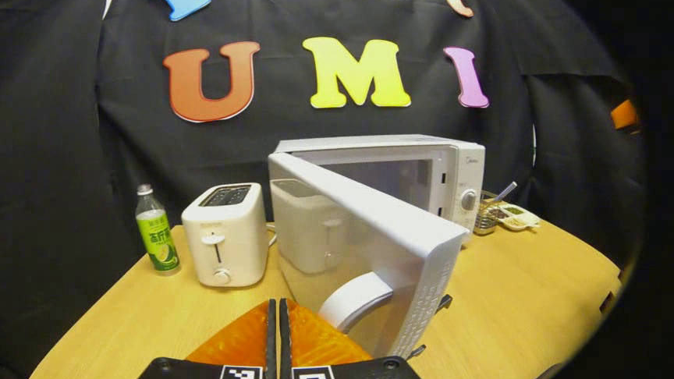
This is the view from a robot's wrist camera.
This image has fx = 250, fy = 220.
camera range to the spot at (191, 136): 62.3 cm
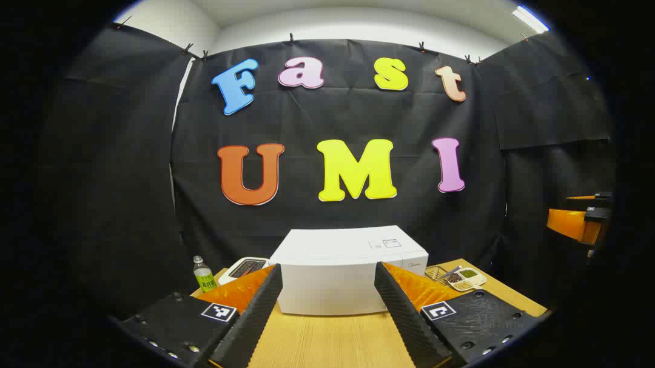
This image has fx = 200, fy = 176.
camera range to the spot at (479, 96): 71.9 cm
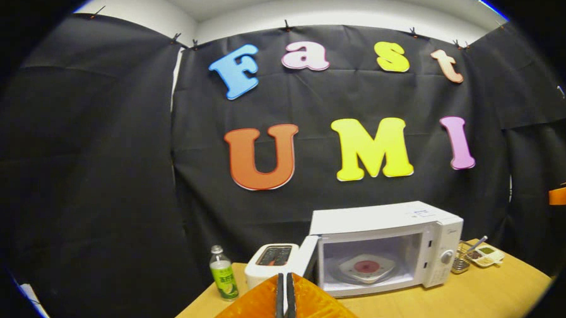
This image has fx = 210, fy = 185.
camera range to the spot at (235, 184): 79.9 cm
